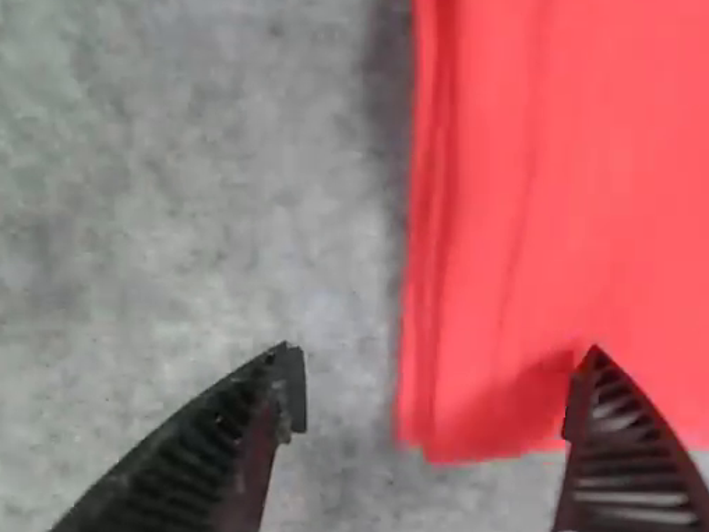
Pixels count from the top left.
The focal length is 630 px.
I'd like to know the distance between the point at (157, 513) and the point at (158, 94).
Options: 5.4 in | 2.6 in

2.6 in

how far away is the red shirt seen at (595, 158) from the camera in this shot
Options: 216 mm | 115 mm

115 mm

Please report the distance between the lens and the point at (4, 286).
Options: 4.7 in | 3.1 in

4.7 in

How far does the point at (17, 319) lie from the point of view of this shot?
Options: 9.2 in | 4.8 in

4.8 in

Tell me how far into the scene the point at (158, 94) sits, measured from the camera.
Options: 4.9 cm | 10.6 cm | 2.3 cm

10.6 cm

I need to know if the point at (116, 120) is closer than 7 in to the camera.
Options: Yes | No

Yes

